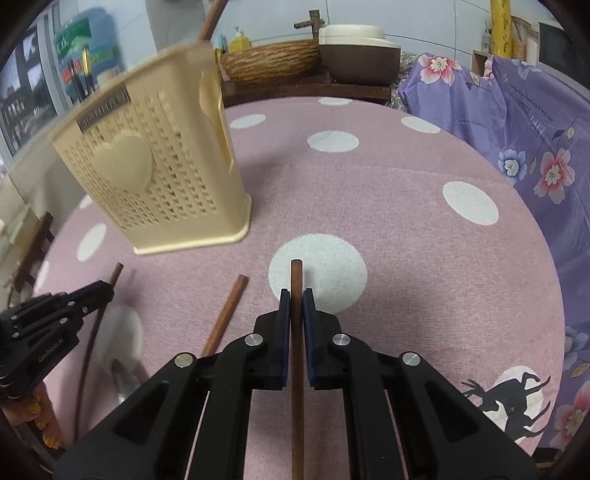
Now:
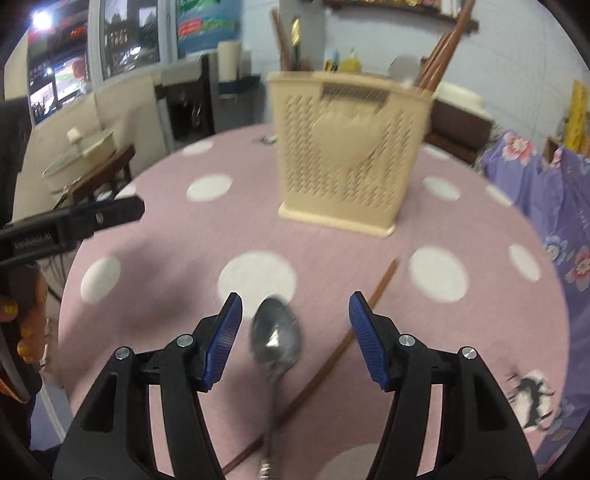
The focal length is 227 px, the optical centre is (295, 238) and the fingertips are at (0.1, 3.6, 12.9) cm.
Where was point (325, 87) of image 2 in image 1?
[79, 124]
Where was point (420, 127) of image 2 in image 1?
[182, 101]
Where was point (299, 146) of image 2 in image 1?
[100, 191]
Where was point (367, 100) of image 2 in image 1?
[114, 110]
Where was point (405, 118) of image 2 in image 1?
[155, 104]
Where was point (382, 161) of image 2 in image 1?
[168, 168]
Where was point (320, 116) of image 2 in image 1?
[92, 154]
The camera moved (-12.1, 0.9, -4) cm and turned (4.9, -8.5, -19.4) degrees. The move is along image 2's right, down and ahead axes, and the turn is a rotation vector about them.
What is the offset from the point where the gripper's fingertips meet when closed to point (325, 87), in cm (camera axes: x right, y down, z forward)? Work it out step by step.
Same point in image 1: (79, 124)
Lens distortion: too large to triangulate
Estimated depth: about 14.9 cm
Right of the camera: about 2.4 cm
Down from the camera: about -11.8 cm
From the fingertips = (right, down, depth) - fingertips = (2.4, -11.8, 14.9) - (0.1, 3.6, 12.9) = (2.3, -15.4, 2.0) cm
Between the fingers? no
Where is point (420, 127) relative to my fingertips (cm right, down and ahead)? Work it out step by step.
Same point in image 1: (182, 101)
Lens distortion: too large to triangulate
Estimated depth: about 14.7 cm
Right of the camera: about 10.1 cm
Down from the camera: about -8.9 cm
From the fingertips = (right, down, depth) - fingertips = (10.1, -8.9, 14.7) - (0.1, 3.6, 12.9) = (10.0, -12.5, 1.8) cm
Between the fingers? no
